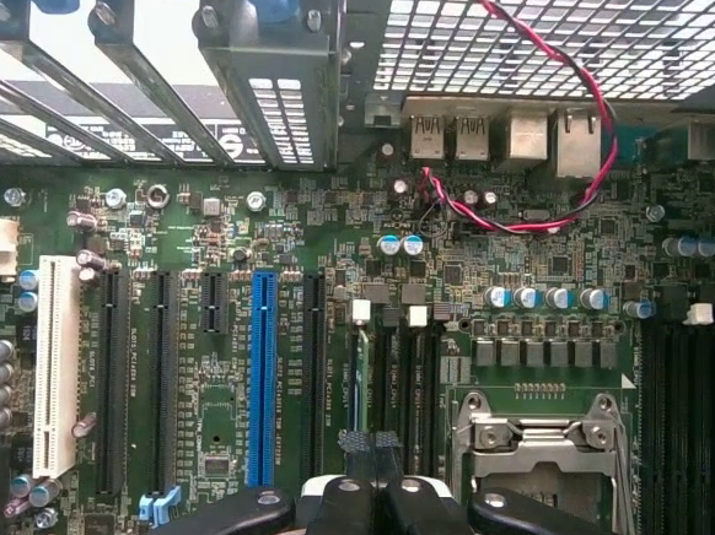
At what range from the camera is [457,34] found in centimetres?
12.8

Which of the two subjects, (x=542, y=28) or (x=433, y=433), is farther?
(x=433, y=433)

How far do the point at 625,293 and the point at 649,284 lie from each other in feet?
0.04

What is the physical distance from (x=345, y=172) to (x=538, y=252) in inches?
3.50

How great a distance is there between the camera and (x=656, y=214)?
0.685ft

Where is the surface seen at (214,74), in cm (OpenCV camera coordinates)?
(-3.2, -4.3, 10.6)

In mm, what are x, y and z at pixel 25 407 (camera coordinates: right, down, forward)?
(-138, 58, 195)

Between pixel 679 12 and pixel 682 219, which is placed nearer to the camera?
pixel 679 12

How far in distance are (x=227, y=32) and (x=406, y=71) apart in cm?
7.4

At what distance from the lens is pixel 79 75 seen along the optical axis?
11.1 centimetres

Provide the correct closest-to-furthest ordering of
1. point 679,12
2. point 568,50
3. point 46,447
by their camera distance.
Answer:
point 679,12, point 568,50, point 46,447

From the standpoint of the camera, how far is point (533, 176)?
19.9 cm

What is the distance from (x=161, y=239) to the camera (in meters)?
0.20

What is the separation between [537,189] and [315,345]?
11.4 centimetres

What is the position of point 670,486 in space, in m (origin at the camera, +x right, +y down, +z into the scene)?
(0.133, 0.093, 0.206)

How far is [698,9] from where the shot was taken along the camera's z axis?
11.5 centimetres

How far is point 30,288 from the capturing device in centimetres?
18.9

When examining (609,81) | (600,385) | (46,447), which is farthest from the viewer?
(600,385)

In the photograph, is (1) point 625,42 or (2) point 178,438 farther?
(2) point 178,438

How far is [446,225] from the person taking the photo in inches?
8.09

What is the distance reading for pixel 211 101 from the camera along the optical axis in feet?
0.41

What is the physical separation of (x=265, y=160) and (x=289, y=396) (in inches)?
3.82

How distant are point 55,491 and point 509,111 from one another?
0.23 m
